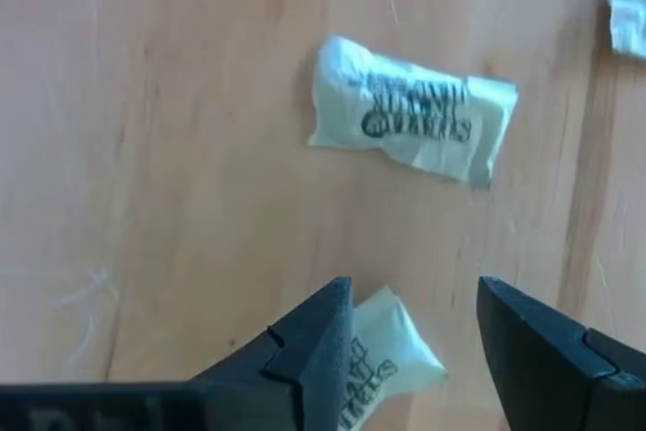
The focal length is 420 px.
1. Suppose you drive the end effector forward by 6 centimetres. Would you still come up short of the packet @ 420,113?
nope
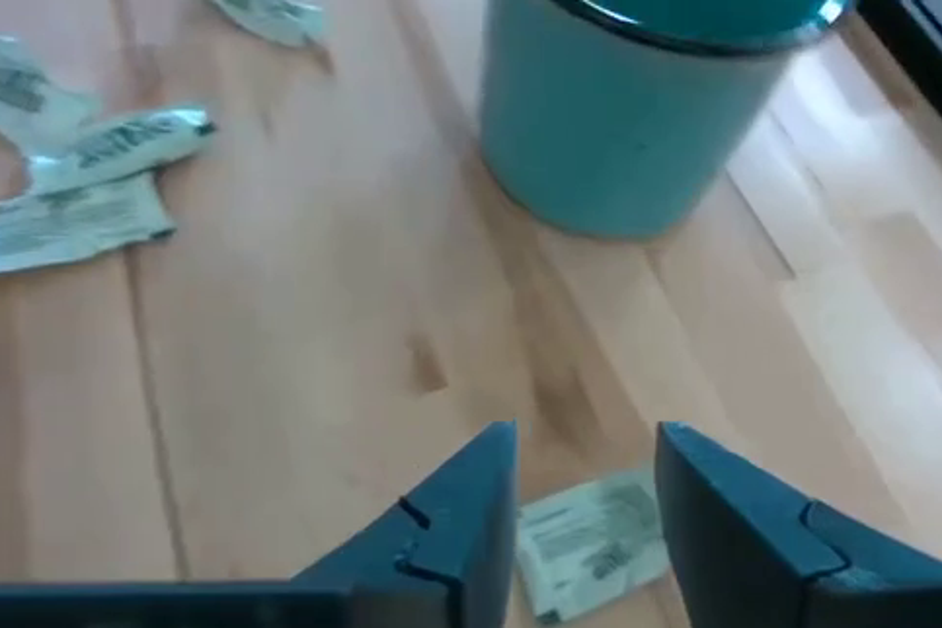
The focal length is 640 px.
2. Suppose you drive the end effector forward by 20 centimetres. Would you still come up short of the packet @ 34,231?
nope
